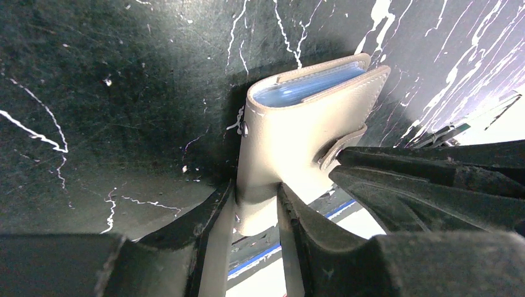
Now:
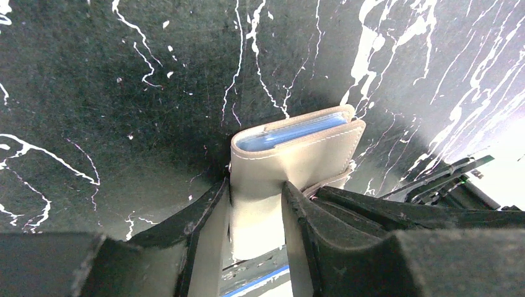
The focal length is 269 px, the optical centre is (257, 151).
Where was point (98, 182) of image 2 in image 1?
[65, 148]
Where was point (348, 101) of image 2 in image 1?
[363, 51]
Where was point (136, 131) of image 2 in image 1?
[116, 73]
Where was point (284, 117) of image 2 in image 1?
[296, 67]
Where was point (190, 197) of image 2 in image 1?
[185, 168]
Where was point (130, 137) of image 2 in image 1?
[108, 82]
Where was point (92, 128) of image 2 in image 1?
[51, 64]
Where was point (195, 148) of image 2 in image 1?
[193, 102]
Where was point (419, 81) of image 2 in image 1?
[431, 33]
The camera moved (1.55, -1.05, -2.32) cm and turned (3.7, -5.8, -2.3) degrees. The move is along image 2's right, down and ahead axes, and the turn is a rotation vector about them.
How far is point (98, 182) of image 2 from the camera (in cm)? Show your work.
Match in image 1: (65, 148)
Lens distortion: small
With the camera's turn undone = (65, 148) rotated by (-3.7, 5.8, 2.3) degrees = (103, 158)
Disparity in y = 158 − 182 = -24 px
Pixels from centre = 158 − 151 = 7 px
Depth = (focal length × move down − pixels from centre × move ahead) ÷ disparity = (269 × (-1.05) − 7 × (-2.32)) ÷ (-24) = (-282.45 − (-16.24)) ÷ (-24) = -266.21 ÷ (-24) = 11.1 cm
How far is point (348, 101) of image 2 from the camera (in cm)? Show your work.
Match in image 1: (363, 51)
Lens distortion: small
With the camera's turn undone = (363, 51) rotated by (-3.7, 5.8, 2.3) degrees = (397, 71)
Disparity in x = 397 − 348 = 49 px
Pixels from centre = 397 − 257 = 140 px
Depth = (focal length × move right − pixels from centre × move ahead) ÷ disparity = (269 × 1.55 − 140 × (-2.32)) ÷ 49 = (416.95 − (-324.8)) ÷ 49 = 741.75 ÷ 49 = 15.1 cm
